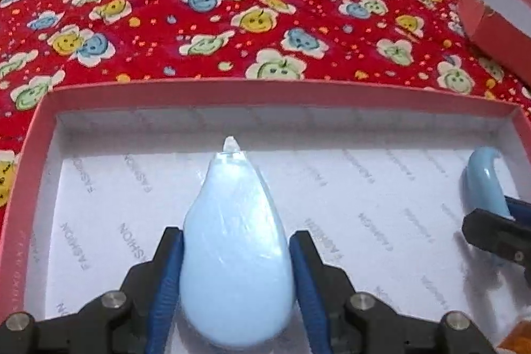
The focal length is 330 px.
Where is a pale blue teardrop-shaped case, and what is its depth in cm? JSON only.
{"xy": [237, 294], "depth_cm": 10.1}
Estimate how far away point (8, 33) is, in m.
0.24
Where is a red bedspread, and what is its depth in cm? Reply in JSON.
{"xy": [249, 14], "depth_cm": 25.1}
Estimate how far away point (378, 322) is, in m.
0.07
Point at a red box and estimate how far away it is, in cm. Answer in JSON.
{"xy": [505, 35], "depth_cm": 24.2}
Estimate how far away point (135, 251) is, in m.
0.13
